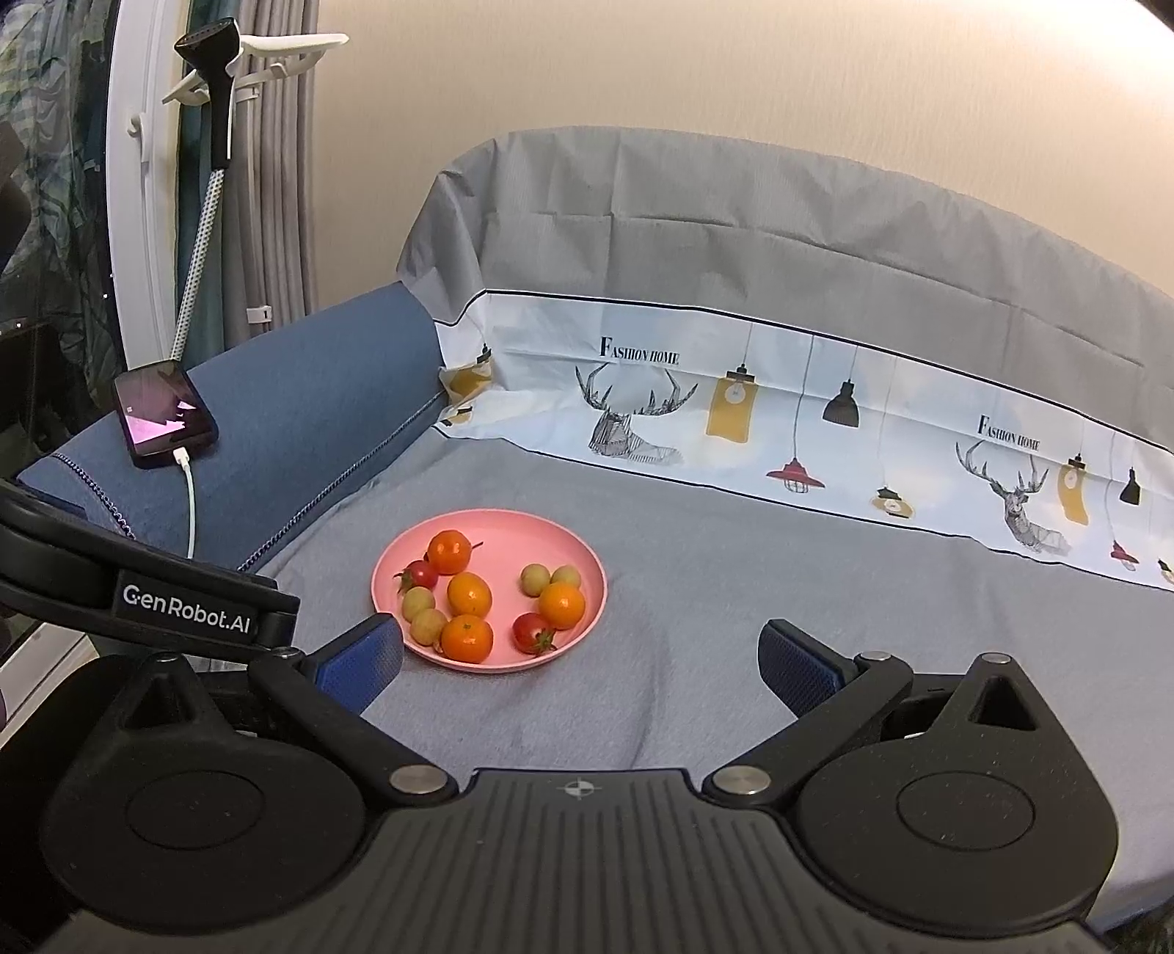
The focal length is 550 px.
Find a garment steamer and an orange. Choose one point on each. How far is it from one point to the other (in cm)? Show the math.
Garment steamer: pixel (213, 89), depth ~ 53.4 cm
Orange: pixel (467, 637), depth ~ 39.2 cm
Difference across the image ~ 89.6 cm
Depth difference = 53.4 - 39.2 = 14.2 cm
Straight-line distance = sqrt(difference across the image**2 + depth difference**2) = sqrt(89.6**2 + 14.2**2) = 90.7 cm
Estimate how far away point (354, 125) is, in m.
0.886
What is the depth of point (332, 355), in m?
0.559
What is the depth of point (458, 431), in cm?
73.4
